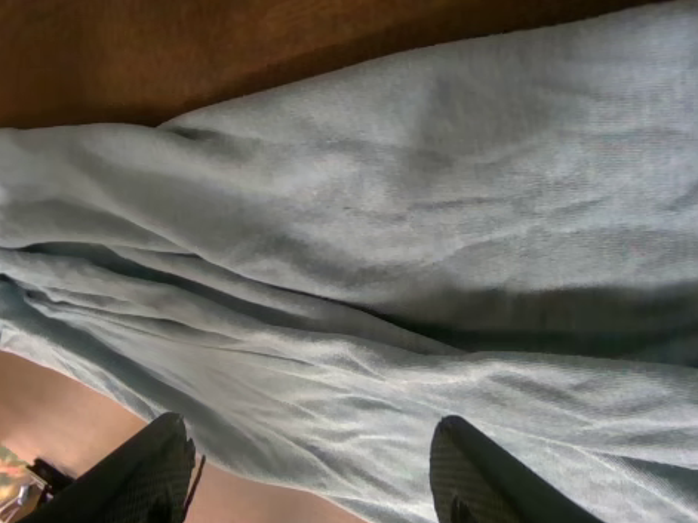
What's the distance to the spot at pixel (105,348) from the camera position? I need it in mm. That's 314 mm.
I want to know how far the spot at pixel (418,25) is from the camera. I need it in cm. It's roughly 11.6 cm from the lens.
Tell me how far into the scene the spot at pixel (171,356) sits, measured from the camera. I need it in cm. 26.8 cm.
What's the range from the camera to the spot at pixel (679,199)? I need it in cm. 10.6 cm.
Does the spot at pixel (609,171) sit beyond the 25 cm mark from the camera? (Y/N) N
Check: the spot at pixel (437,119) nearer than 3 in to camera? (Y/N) N
